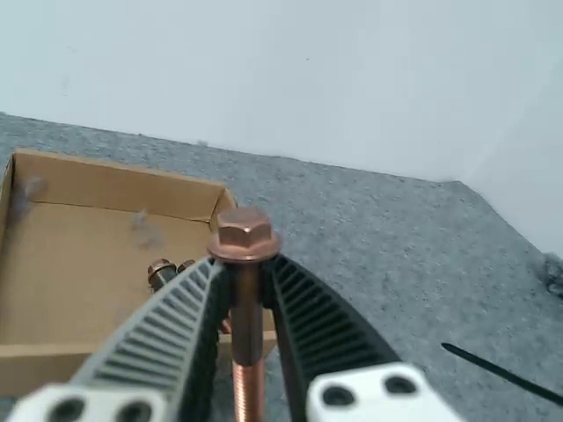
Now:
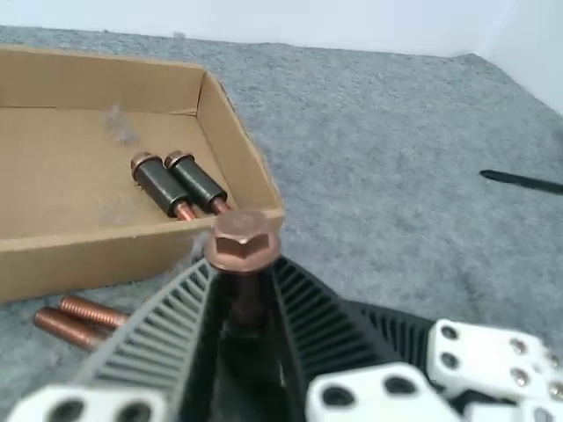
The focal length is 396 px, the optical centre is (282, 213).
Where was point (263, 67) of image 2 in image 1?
[272, 179]
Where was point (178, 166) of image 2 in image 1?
hidden
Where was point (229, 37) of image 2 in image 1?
[245, 149]
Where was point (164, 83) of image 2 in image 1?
[186, 196]
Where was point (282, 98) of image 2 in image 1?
[286, 210]
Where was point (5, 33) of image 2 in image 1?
[52, 128]
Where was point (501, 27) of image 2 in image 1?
[485, 162]
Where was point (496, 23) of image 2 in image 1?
[480, 158]
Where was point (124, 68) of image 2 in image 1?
[156, 181]
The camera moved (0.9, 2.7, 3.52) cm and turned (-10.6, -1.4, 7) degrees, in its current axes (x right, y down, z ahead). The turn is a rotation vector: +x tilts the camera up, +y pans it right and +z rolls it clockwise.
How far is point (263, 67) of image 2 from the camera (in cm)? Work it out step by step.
Same point in image 1: (272, 179)
Lens distortion: small
With the camera's turn undone = (272, 179) rotated by (10.6, 1.4, -7) degrees = (273, 104)
Disparity in y = 104 - 67 = 37 px
Pixels from centre = 104 - 213 = -109 px
Depth = (focal length × move down - pixels from centre × move ahead) / disparity = (396 × 2.7 - (-109) × 3.52) / 37 = (1069.2 - (-383.68)) / 37 = 1452.88 / 37 = 39.3 cm
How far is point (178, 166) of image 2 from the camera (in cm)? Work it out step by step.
Same point in image 1: hidden, so can't triangulate
Estimated depth ≈ 24.7 cm
